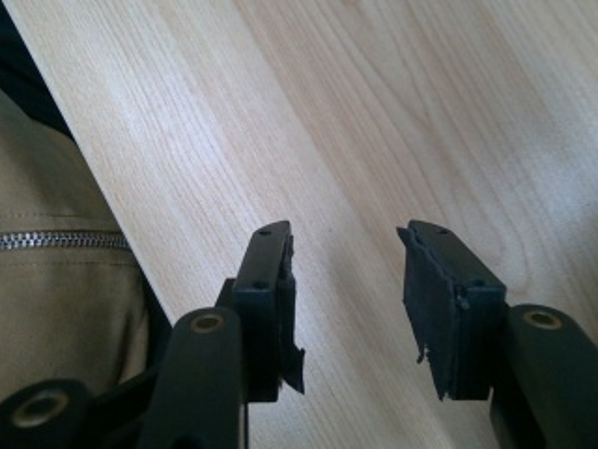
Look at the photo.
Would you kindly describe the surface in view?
It is a light-coloured tabletop with a wood-grain pattern.
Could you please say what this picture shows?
A black two-jawed gripper with ragged dark pads is held over a bare, light wood-grain surface, with tan fabric and a metal zip visible at the left.
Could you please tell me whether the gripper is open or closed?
The gripper is open, with a clear gap between its two jaws.
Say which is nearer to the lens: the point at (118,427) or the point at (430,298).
The point at (118,427) sits closer.
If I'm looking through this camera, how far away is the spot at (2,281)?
Its depth is about 176 millimetres.
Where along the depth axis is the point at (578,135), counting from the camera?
It's about 134 millimetres away.
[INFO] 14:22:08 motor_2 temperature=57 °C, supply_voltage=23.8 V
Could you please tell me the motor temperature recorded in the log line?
57 °C
